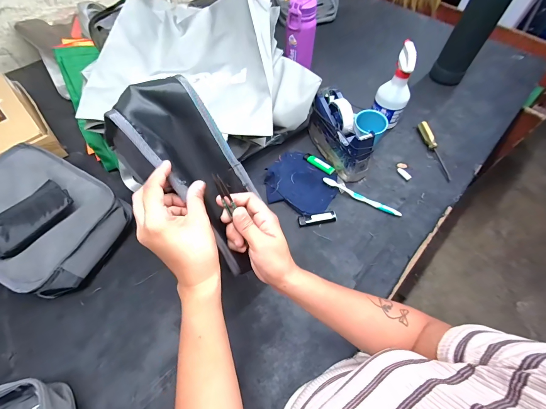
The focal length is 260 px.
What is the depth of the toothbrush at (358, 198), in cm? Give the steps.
Edge pixels: (322, 179), (400, 216)
Physical size across the line of sight: about 19.1 cm
Size in the image = sqrt((400 - 322)^2 + (216 - 179)^2) = 86 px
Depth = focal length * physical size / size in the image = 260 * 19.1 / 86 = 57.7 cm
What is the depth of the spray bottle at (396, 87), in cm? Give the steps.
Edge pixels: (413, 42), (377, 110)
Physical size across the line of sight: about 19.0 cm
Size in the image = sqrt((413 - 377)^2 + (110 - 42)^2) = 77 px
Depth = focal length * physical size / size in the image = 260 * 19.0 / 77 = 64.2 cm
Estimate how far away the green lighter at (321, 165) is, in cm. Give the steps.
Edge pixels: (304, 155), (334, 172)
Physical size across the line of sight: about 8.3 cm
Size in the image = sqrt((334 - 304)^2 + (172 - 155)^2) = 34 px
Depth = focal length * physical size / size in the image = 260 * 8.3 / 34 = 63.5 cm
